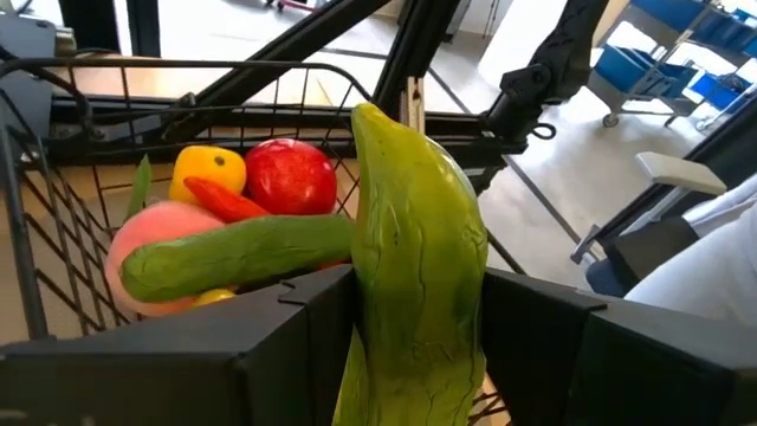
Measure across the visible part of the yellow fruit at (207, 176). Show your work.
Actual size ≈ 4.6 cm
Edges: (173, 170), (243, 183)
Size in pixels = sqrt((243 - 173)^2 + (183 - 170)^2) = 71 px
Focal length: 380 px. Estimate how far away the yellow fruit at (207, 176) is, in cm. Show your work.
Distance from the camera = focal length * actual size / size in pixels = 380 * 4.6 / 71 = 24.6 cm
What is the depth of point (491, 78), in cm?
292.5
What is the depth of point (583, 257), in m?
1.65
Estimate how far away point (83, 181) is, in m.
0.31
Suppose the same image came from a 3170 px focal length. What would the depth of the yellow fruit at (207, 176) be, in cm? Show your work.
Distance from the camera = focal length * actual size / size in pixels = 3170 * 4.6 / 71 = 205.4 cm
